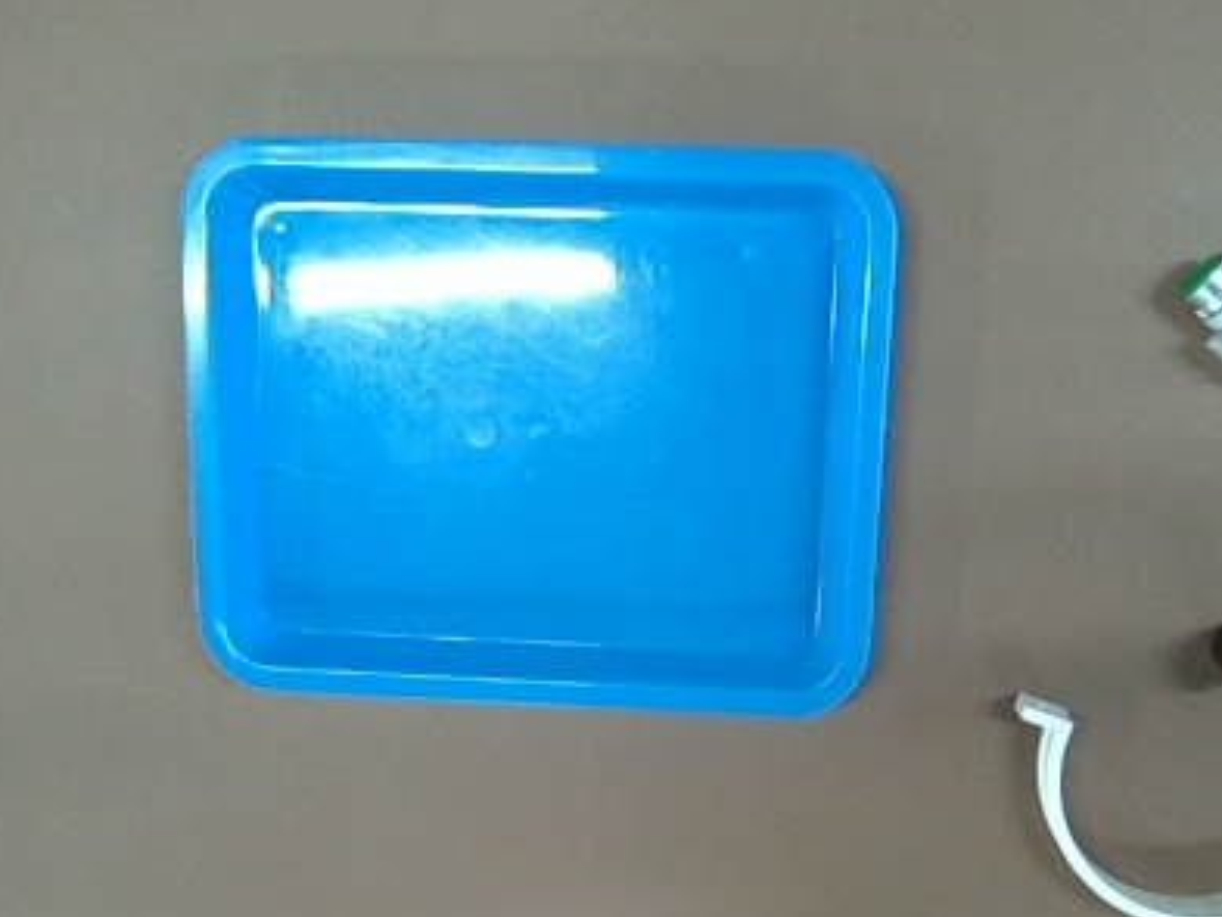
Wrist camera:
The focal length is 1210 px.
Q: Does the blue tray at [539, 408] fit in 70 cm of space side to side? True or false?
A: True
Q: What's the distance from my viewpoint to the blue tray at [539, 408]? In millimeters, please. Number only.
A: 593
